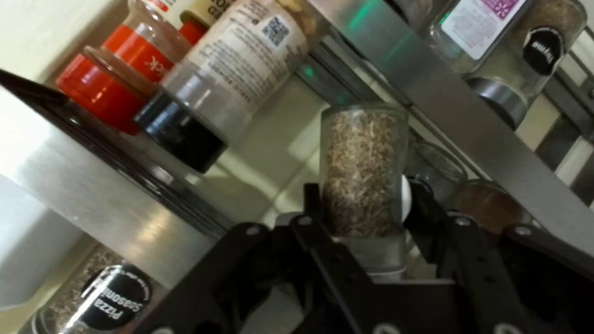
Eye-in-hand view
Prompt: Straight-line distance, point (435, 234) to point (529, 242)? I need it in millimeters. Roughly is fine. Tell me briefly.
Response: Straight line: 31mm.

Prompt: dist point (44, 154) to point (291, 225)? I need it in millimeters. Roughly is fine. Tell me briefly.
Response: roughly 93mm

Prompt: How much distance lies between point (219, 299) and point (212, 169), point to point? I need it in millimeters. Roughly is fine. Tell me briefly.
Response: Looks like 140mm.

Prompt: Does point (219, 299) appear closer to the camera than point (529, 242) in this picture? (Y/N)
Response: Y

